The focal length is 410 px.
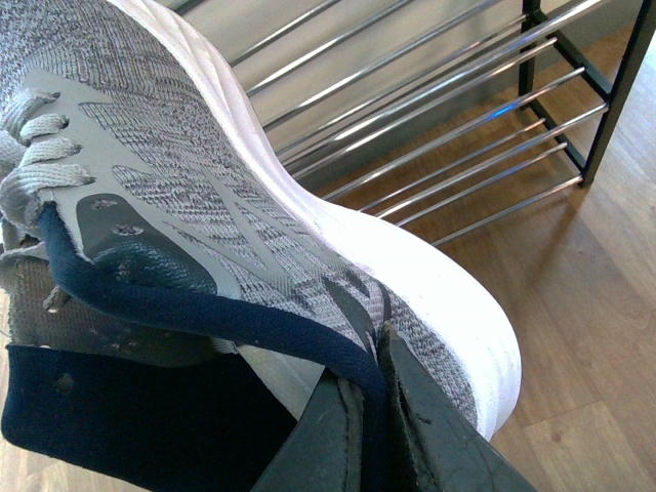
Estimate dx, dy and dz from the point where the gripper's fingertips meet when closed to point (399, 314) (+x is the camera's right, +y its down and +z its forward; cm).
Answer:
(1.0, -0.4, 0.8)

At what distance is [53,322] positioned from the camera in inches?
5.58

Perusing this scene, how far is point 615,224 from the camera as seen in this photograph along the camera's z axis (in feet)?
1.980

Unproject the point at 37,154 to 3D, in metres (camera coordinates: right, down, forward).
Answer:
(-0.067, -0.022, 0.094)

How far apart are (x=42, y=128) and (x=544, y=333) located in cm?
64.5

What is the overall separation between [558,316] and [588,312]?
41 mm

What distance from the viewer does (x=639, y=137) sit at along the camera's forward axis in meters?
0.616

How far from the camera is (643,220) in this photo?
0.592m

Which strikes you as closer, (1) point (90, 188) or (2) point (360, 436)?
(2) point (360, 436)

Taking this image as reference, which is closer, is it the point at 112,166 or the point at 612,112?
the point at 112,166

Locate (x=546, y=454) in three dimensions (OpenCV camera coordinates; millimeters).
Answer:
(293, 272, 541)

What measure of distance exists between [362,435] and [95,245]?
0.186ft

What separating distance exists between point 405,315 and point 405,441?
0.163 ft

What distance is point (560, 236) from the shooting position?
2.050ft

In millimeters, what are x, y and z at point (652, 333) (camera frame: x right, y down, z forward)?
(438, 111, 547)

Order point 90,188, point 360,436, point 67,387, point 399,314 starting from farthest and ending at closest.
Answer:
point 67,387 > point 399,314 > point 90,188 > point 360,436

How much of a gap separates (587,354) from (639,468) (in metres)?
0.142

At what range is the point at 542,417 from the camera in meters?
0.558

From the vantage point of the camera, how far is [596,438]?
52.9 cm

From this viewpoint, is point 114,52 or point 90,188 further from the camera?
point 114,52

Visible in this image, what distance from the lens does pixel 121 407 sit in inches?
5.55

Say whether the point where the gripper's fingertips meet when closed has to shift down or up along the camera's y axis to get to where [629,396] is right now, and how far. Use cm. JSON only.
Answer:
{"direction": "down", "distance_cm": 16.9}

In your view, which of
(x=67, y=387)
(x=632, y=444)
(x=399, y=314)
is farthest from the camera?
(x=632, y=444)

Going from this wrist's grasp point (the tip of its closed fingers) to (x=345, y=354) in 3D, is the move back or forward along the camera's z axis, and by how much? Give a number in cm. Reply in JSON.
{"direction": "back", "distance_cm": 2.7}

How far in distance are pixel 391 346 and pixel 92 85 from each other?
0.121m

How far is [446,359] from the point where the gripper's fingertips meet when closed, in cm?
2.8

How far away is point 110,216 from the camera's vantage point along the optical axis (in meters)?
0.080
